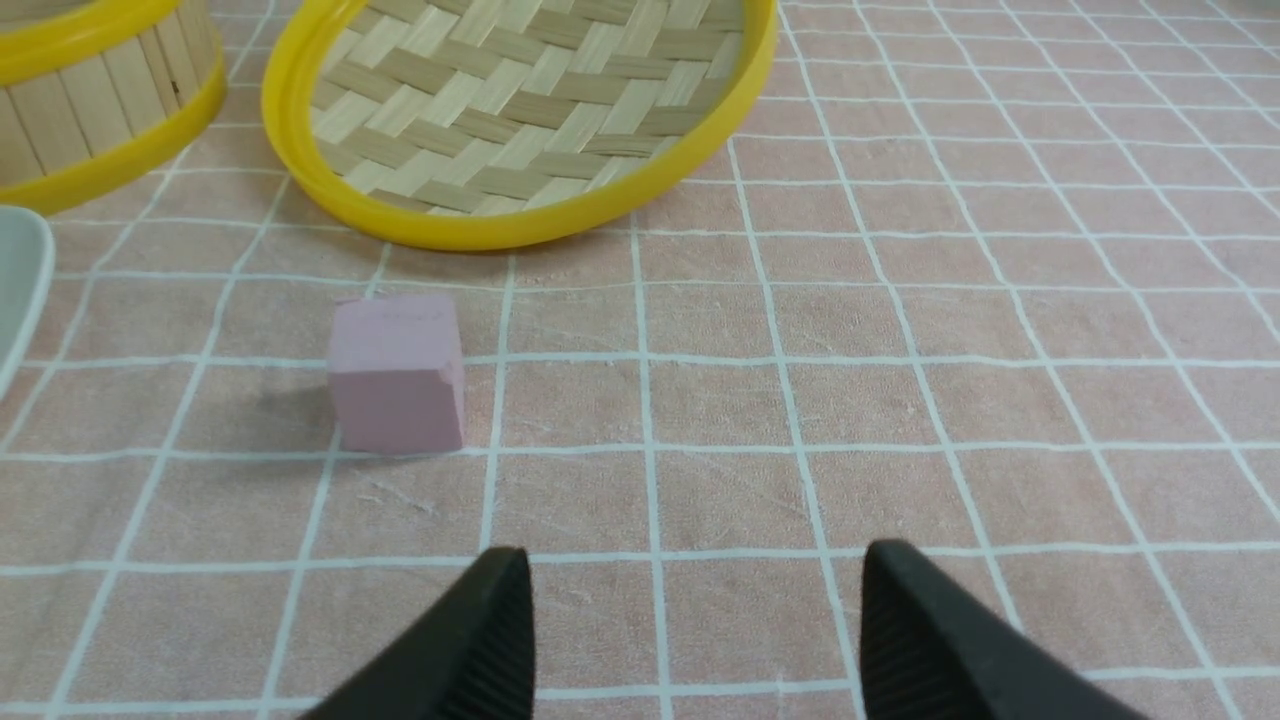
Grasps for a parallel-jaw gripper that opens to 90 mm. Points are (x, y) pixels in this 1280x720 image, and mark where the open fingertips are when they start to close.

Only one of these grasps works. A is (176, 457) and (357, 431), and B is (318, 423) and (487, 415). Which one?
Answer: B

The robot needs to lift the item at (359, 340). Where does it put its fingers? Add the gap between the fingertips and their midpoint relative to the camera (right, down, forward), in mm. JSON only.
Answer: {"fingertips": [[308, 403], [496, 387]], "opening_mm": 57, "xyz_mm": [-80, 6, 284]}

